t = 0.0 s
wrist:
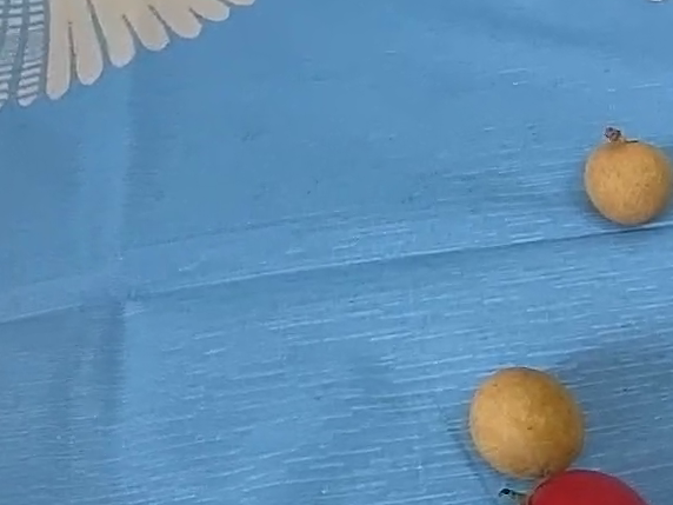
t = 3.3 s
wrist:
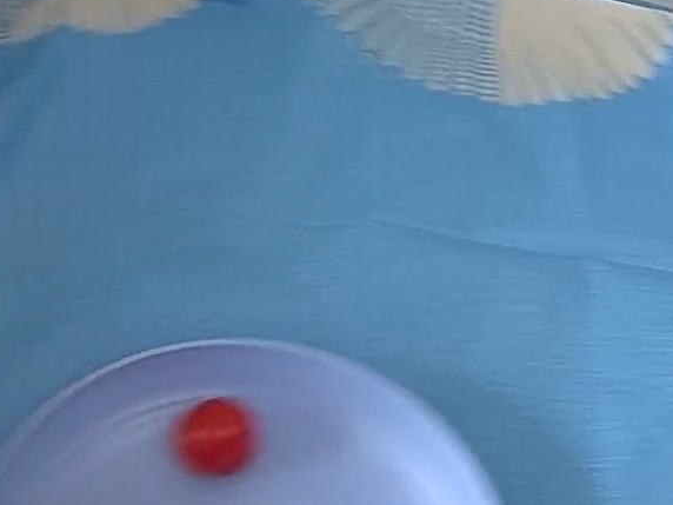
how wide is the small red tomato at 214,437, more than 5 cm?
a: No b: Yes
a
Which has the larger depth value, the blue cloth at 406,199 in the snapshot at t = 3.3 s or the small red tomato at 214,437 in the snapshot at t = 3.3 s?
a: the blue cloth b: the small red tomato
a
